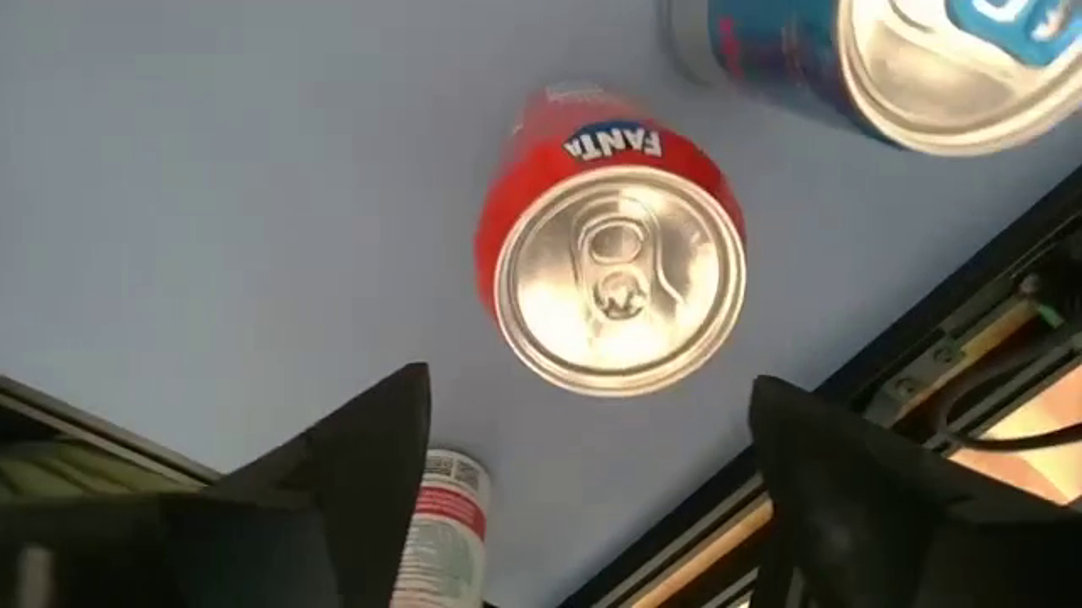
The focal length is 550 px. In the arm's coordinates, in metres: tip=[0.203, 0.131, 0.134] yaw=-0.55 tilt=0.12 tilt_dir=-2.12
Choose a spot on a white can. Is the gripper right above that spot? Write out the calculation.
White can: pixel (442, 571)
Spot straight below the gripper: (595, 364)
Error right in the picture ≈ -0.058 m
Error up in the picture ≈ -0.149 m
Picture right, in the arm's axes = (cos(yaw), sin(yaw)) = (cos(-0.55), sin(-0.55)) = (0.853, -0.523)
Picture up, in the arm's axes = (-sin(yaw), cos(yaw)) = (0.523, 0.853)
Move = error right × picture right + error up × picture up = -0.058 × (0.853, -0.523) + (-0.149) × (0.523, 0.853) = (-0.127, -0.097) m
New position = tip + move = (0.203, 0.131) + (-0.127, -0.097) = (0.076, 0.034) m
Distance to move = √((-0.127)² + (-0.097)²) = 0.160 m
Lined up (within 0.02 m)? 0.160 ≥ 0.02, so no
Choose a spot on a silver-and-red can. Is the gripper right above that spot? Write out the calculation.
Silver-and-red can: pixel (611, 244)
Spot straight below the gripper: (595, 364)
Error right in the picture ≈ 0.003 m
Error up in the picture ≈ 0.026 m
Picture right, in the arm's axes = (cos(yaw), sin(yaw)) = (cos(-0.55), sin(-0.55)) = (0.853, -0.523)
Picture up, in the arm's axes = (-sin(yaw), cos(yaw)) = (0.523, 0.853)
Move = error right × picture right + error up × picture up = 0.003 × (0.853, -0.523) + 0.026 × (0.523, 0.853) = (0.016, 0.021) m
New position = tip + move = (0.203, 0.131) + (0.016, 0.021) = (0.219, 0.152) m
Distance to move = √(0.016² + 0.021²) = 0.026 m
Lined up (within 0.02 m)? 0.026 ≥ 0.02, so no
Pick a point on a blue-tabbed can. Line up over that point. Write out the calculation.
Blue-tabbed can: pixel (949, 75)
Spot straight below the gripper: (595, 364)
Error right in the picture ≈ 0.055 m
Error up in the picture ≈ 0.060 m
Picture right, in the arm's axes = (cos(yaw), sin(yaw)) = (cos(-0.55), sin(-0.55)) = (0.853, -0.523)
Picture up, in the arm's axes = (-sin(yaw), cos(yaw)) = (0.523, 0.853)
Move = error right × picture right + error up × picture up = 0.055 × (0.853, -0.523) + 0.060 × (0.523, 0.853) = (0.078, 0.022) m
New position = tip + move = (0.203, 0.131) + (0.078, 0.022) = (0.281, 0.153) m
Distance to move = √(0.078² + 0.022²) = 0.081 m
Lined up already (within 0.02 m)? 0.081 ≥ 0.02, so no
